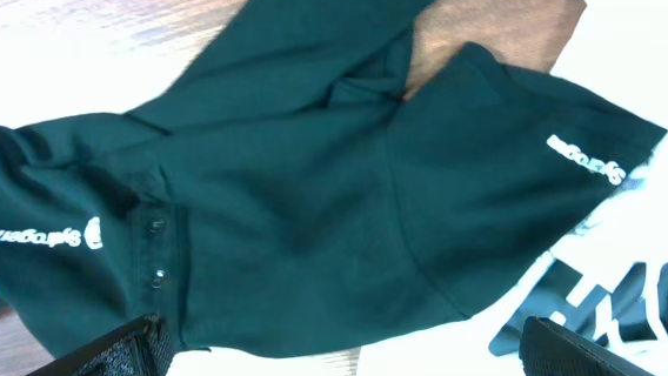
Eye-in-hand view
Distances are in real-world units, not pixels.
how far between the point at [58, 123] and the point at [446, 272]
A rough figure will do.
Roughly 33 centimeters.
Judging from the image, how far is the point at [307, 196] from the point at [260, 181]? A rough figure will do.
Roughly 4 centimeters.
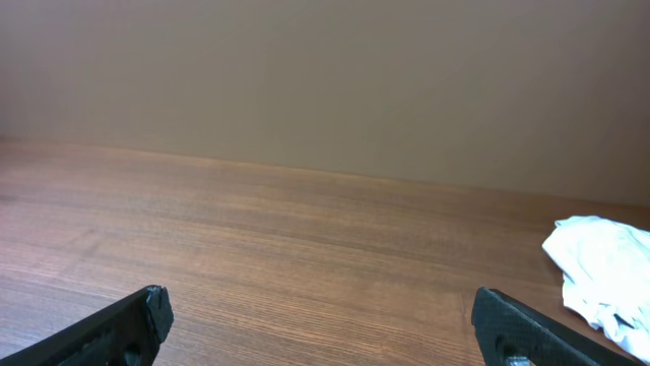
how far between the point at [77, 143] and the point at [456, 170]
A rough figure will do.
Roughly 82 centimeters.
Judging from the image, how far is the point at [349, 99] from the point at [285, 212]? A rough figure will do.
Roughly 23 centimeters.
